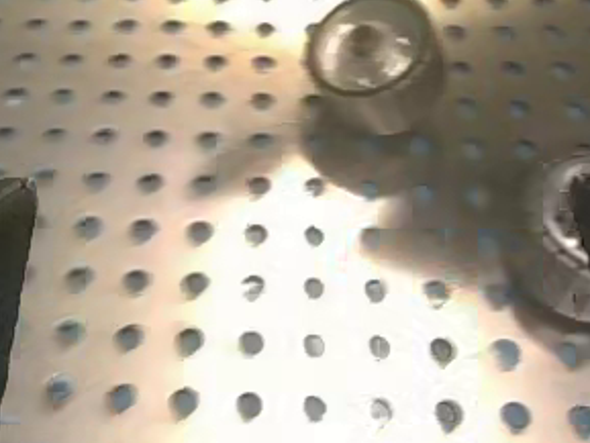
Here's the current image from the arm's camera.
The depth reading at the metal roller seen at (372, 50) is 8.6 inches.
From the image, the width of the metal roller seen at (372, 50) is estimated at 1.4 inches.
